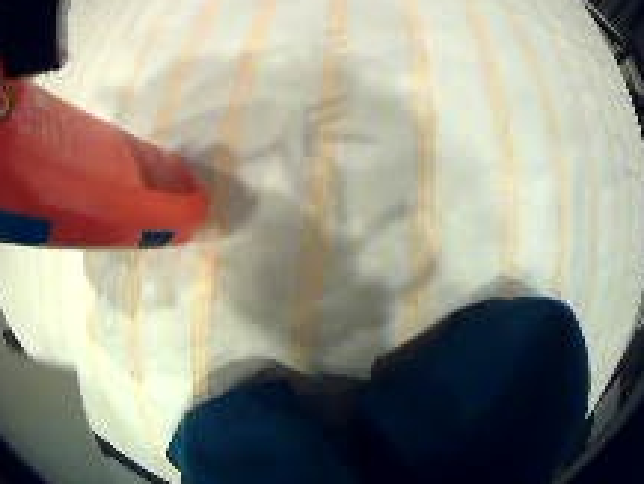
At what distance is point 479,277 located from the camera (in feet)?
0.427

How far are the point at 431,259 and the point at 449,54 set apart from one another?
0.510ft

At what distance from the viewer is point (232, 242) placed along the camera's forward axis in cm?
13.4

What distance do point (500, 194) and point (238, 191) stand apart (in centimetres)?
17.3

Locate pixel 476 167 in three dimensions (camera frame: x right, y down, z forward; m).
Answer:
(0.103, -0.042, 0.126)

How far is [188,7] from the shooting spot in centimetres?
12.4

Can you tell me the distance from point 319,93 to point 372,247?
0.105 m

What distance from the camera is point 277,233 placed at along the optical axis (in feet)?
0.434

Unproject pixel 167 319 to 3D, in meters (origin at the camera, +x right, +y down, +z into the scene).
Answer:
(-0.104, 0.061, 0.139)

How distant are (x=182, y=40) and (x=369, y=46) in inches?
7.01

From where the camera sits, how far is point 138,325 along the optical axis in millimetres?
141

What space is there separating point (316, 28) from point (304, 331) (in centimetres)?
21.8

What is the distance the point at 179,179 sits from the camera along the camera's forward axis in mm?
104

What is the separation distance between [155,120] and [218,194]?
92 mm

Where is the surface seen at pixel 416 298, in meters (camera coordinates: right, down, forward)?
(0.055, 0.036, 0.132)

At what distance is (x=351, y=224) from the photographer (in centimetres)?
13.1

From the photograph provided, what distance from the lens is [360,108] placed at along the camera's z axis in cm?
12.6

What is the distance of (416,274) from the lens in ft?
0.430
